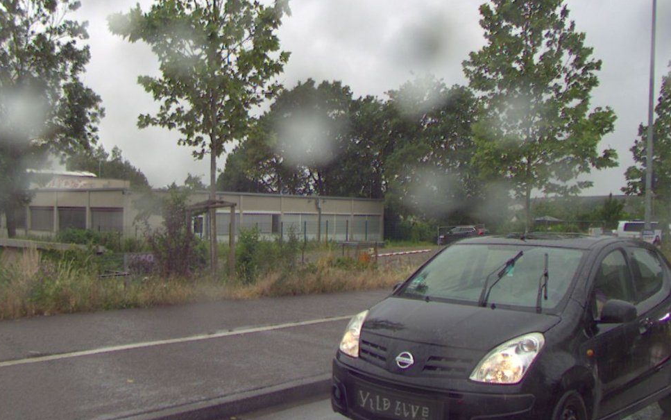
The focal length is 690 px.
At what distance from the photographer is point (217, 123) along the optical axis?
12685 millimetres

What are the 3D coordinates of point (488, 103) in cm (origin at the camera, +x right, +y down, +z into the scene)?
(450, -313, 2241)

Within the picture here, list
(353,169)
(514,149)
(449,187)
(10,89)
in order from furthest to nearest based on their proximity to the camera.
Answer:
(353,169) > (449,187) > (10,89) > (514,149)

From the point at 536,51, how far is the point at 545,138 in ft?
9.39

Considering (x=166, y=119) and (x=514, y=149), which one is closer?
(x=166, y=119)

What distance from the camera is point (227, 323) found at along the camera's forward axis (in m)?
8.62

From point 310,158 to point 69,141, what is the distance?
37.1 meters

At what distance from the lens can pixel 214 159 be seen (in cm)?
1241

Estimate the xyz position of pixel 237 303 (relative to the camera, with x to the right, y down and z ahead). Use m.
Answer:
(-1.48, 1.36, 10.35)

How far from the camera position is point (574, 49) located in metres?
21.6

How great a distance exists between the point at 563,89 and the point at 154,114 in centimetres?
1397

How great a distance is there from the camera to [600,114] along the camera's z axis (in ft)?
72.1

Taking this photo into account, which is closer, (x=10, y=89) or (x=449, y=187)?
(x=10, y=89)

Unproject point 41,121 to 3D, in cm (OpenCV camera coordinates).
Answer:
(-1501, -439, 3337)

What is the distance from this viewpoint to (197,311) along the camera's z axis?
9338 millimetres

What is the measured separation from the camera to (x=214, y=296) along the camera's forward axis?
1099 centimetres

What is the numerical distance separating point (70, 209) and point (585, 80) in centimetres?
3930

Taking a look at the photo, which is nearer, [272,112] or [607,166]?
[607,166]

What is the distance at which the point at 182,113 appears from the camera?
12005 mm

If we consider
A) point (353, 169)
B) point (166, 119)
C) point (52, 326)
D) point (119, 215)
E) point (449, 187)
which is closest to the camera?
point (52, 326)

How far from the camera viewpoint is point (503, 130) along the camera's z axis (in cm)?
2159

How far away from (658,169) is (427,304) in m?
28.3

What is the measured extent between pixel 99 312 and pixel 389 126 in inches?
2539
